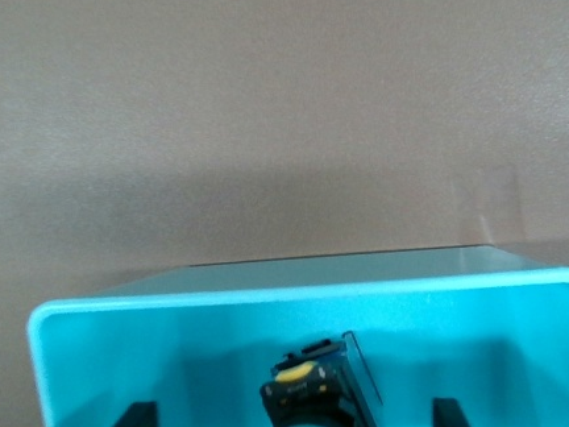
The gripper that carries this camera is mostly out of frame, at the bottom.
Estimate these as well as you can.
(1) Looking at this frame, should the TCP go left to align with the cyan box at (563, 298)? Return a boolean.
Solution: False
(2) How much higher or lower than the tool line is the cyan box at (563, 298), as seen by the wrist camera?
Solution: Up 44 millimetres
